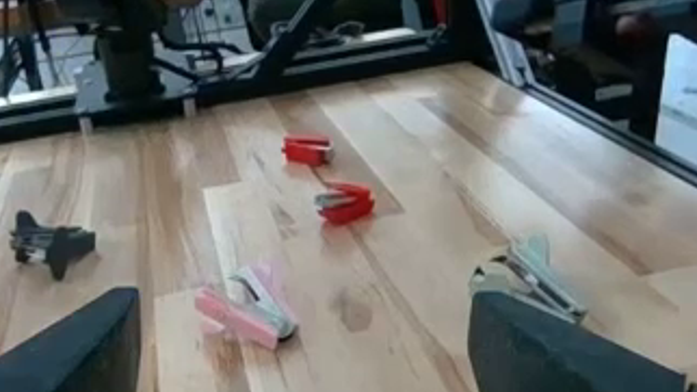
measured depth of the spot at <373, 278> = 0.428 m
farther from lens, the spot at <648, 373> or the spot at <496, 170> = the spot at <496, 170>
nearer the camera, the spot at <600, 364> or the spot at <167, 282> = the spot at <600, 364>
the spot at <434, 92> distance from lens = 0.732 m
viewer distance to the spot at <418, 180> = 0.547 m
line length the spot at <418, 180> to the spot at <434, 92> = 0.210 m
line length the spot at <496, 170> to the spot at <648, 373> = 0.480 m
